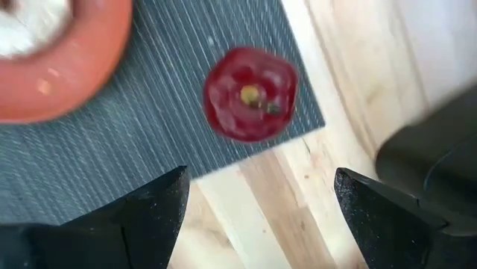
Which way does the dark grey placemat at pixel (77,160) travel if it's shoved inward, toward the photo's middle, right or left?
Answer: Right.
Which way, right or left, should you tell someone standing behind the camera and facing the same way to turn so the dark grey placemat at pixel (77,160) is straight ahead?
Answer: Left.
